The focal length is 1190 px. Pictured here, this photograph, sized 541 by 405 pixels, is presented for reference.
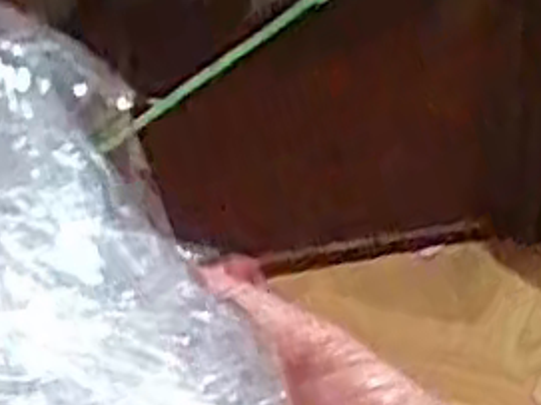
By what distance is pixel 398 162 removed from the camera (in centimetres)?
114.3

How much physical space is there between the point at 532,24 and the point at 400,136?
191mm

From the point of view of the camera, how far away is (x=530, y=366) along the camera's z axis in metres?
1.033

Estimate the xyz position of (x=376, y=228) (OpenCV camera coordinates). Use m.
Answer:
(0.105, 0.026, 1.173)

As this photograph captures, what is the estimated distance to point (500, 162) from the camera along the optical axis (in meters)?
1.307

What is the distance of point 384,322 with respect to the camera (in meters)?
1.089

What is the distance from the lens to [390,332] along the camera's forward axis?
1078 mm

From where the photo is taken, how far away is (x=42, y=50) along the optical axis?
0.938ft

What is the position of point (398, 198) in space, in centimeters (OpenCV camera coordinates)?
(12.9, -0.4, 119.3)

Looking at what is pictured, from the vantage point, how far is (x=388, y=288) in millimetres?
1135

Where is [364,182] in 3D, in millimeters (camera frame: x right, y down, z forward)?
(89, -18, 1121)

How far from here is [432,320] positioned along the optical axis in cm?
110.8

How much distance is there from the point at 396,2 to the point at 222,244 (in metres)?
0.250

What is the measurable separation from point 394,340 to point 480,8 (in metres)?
0.308

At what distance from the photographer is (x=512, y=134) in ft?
4.162
